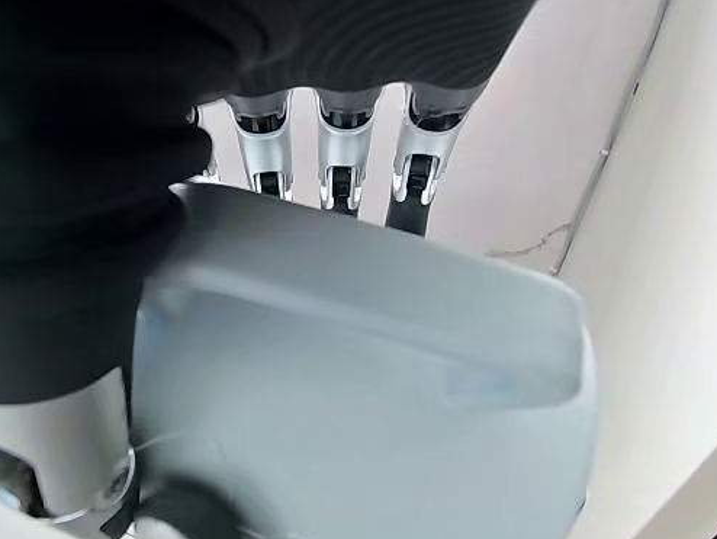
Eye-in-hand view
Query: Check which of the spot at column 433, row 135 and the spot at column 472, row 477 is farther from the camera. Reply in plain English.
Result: Of the spot at column 433, row 135 and the spot at column 472, row 477, the one sitting further away is the spot at column 433, row 135.
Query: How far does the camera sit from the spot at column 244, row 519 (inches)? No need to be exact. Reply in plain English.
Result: From the lens, the spot at column 244, row 519 is about 4 in away.
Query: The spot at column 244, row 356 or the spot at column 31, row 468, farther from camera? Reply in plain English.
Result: Of the spot at column 244, row 356 and the spot at column 31, row 468, the one sitting further away is the spot at column 244, row 356.
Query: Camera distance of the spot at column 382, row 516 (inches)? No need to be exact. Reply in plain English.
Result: From where the picture was taken, the spot at column 382, row 516 is about 4 in away.
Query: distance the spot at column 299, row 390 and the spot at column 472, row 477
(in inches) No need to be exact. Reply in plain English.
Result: Measured point to point, the spot at column 299, row 390 and the spot at column 472, row 477 are 2 in apart.
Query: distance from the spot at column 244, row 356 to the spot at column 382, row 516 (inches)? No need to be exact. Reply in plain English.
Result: The vector from the spot at column 244, row 356 to the spot at column 382, row 516 has a length of 2 in.
